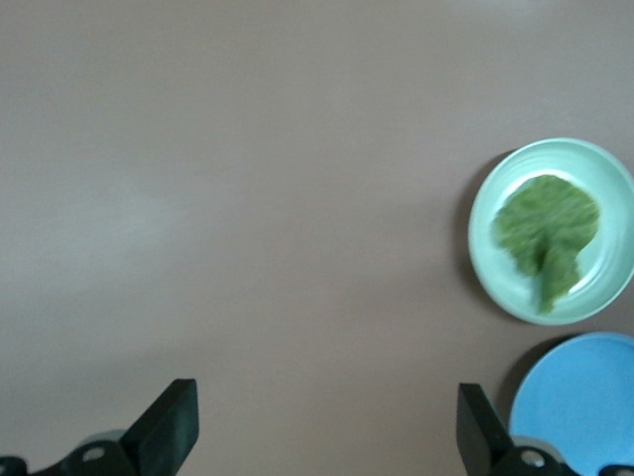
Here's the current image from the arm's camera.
The tool-frame vertical offset from the gripper line to the lettuce at column 544, row 224 comes out to 5 centimetres up.
To reach the lettuce at column 544, row 224, the hand has to go right.
The remaining forward travel before the fingers are even with the lettuce at column 544, row 224 is 33 centimetres.
